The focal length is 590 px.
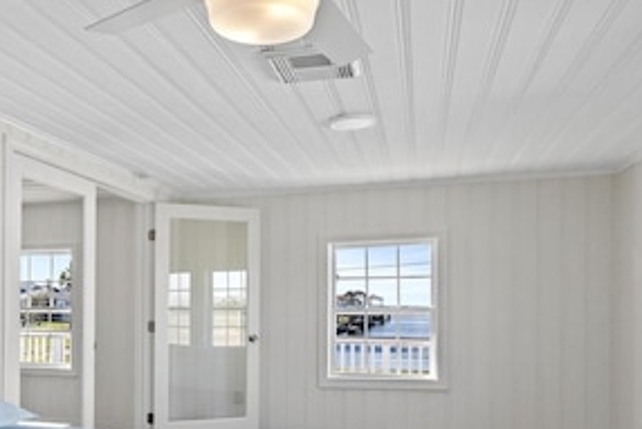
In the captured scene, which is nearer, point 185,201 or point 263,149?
point 263,149

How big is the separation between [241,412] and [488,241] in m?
2.58

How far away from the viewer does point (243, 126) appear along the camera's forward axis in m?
3.58

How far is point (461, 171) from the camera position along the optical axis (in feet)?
16.6

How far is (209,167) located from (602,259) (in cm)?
322

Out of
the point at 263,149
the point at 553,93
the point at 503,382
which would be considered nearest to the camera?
the point at 553,93

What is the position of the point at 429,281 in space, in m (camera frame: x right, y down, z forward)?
(0.91, 0.62, 5.37)

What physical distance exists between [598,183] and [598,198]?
5.0 inches

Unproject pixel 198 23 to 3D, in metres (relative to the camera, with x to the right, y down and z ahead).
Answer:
(-0.47, -0.69, 2.28)

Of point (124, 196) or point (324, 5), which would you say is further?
point (124, 196)

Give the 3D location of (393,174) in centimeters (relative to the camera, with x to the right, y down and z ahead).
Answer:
(55, -29, 507)

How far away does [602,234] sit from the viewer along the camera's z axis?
5.19 m

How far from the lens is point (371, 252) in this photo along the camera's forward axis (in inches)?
216

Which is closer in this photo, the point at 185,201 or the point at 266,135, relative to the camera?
the point at 266,135

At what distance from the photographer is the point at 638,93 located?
3.32 metres

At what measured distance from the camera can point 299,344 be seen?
17.8 feet

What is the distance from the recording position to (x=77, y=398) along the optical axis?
3.84m

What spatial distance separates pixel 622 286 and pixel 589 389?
87cm

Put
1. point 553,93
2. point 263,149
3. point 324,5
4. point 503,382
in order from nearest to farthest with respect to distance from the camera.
point 324,5 → point 553,93 → point 263,149 → point 503,382

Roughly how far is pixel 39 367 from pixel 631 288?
14.5 ft

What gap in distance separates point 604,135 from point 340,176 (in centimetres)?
186

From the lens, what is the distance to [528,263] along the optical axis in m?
5.24

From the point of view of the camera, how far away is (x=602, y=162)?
4.91 meters
